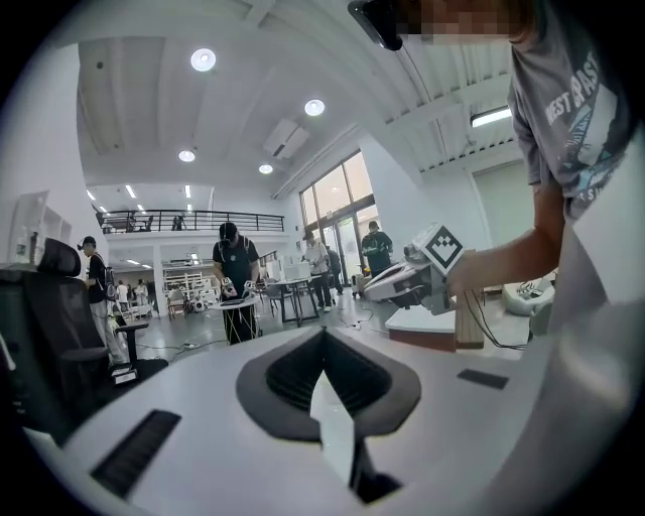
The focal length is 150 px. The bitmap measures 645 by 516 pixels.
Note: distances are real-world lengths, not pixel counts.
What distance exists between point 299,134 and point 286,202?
3.133 meters

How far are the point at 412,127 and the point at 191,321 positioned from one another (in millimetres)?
5581

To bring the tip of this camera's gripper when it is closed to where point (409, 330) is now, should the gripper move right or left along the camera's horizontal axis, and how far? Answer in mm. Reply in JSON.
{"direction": "right", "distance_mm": 503}

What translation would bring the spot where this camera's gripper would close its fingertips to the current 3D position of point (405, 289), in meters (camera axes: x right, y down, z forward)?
(0.143, 0.009, 0.137)

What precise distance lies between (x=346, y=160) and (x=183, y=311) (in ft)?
23.218

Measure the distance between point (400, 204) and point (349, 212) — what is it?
1.795m

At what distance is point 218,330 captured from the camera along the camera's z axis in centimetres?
232.7

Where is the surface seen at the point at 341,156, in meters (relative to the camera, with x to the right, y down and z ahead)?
(0.694, -3.345, 4.654)

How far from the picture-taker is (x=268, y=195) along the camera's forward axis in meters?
6.550

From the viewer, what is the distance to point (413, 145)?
195.8 centimetres

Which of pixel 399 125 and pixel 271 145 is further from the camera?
pixel 271 145

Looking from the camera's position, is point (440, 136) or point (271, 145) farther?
point (271, 145)

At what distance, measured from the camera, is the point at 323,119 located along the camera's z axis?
3649 millimetres

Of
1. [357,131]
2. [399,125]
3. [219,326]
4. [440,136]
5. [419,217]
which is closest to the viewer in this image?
[399,125]

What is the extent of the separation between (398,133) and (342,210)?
3461 mm

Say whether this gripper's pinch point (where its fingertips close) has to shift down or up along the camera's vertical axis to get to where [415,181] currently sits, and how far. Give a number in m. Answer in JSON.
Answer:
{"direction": "up", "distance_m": 1.591}

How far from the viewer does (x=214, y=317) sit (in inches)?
124.38

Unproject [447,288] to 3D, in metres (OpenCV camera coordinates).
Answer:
(0.225, 0.061, 0.221)

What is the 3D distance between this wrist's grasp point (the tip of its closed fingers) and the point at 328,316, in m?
2.642

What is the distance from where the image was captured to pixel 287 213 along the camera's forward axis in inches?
263.68

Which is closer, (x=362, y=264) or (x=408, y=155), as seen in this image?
(x=408, y=155)

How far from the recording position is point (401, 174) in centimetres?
317.8

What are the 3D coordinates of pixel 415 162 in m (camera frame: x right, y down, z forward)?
(1.893, -1.835, 2.478)

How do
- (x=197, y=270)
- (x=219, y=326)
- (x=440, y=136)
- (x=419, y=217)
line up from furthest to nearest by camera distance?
1. (x=197, y=270)
2. (x=419, y=217)
3. (x=219, y=326)
4. (x=440, y=136)

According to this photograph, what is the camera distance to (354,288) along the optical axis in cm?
375.4

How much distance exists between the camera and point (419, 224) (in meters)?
3.074

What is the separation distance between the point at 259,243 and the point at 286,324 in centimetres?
462.0
